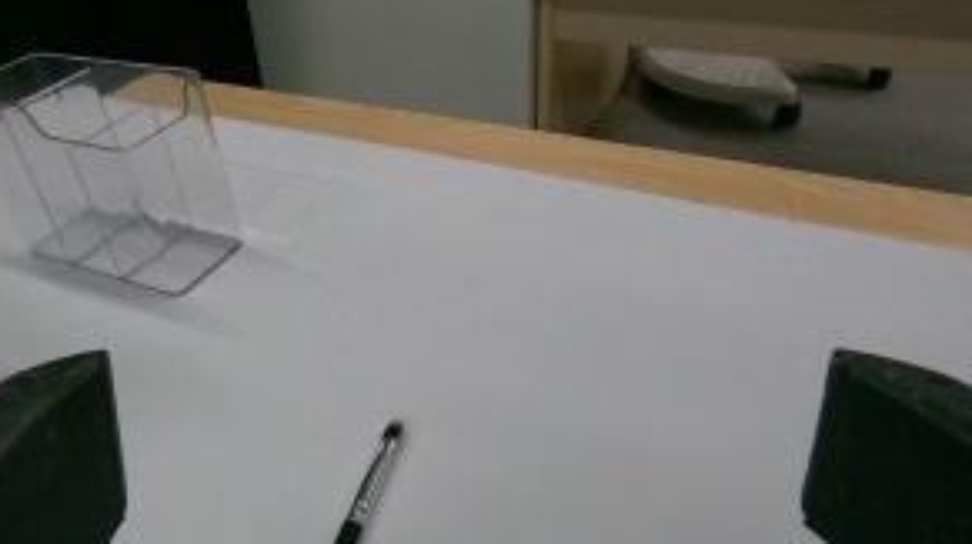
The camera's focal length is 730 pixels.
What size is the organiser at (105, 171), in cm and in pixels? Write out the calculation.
True span ≈ 14.3 cm
Edge pixels: (63, 55), (157, 290)
Apparent span = √((157 − 63)² + (290 − 55)²) = 253 px
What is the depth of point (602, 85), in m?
1.835
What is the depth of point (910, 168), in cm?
152.6
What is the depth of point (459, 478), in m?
0.275
